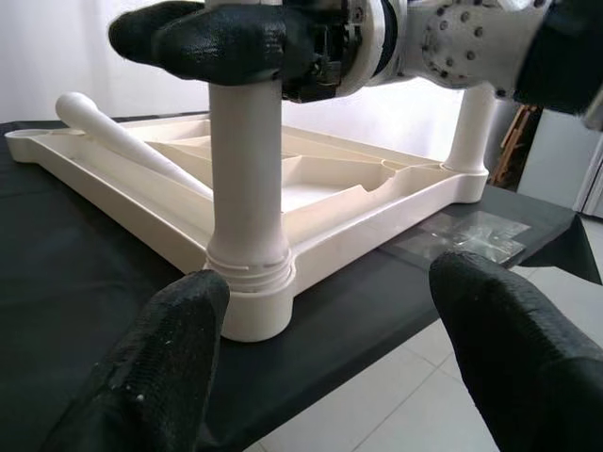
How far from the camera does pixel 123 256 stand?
316 millimetres

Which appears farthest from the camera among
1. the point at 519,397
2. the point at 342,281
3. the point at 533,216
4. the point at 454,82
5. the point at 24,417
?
the point at 533,216

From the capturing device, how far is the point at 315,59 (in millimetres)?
191

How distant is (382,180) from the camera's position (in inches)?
18.22

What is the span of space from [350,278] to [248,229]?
130mm

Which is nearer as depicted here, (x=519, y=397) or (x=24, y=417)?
(x=519, y=397)

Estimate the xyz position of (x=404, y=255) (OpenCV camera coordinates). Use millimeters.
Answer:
(95, 26, 354)

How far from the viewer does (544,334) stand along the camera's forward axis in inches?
2.47

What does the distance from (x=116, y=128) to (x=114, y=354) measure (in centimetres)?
40.8

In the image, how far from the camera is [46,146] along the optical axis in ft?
1.538

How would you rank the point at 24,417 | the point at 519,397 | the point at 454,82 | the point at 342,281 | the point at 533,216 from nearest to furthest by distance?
the point at 519,397
the point at 24,417
the point at 454,82
the point at 342,281
the point at 533,216

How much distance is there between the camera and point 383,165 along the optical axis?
461 mm

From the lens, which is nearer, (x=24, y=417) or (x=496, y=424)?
(x=496, y=424)

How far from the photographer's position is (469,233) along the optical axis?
40.8cm

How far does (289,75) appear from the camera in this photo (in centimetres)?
18.7

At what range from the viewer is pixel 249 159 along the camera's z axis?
0.194 meters

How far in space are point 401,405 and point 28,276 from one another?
85.2cm

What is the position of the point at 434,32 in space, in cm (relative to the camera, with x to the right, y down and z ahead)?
(7.9, -11.6, 22.6)

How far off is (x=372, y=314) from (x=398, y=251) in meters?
0.101

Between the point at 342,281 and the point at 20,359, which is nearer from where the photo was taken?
the point at 20,359

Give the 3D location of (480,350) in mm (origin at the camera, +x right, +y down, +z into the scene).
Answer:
(36, 24, 76)

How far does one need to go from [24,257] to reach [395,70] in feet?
1.035

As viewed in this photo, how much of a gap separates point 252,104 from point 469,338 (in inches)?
5.57
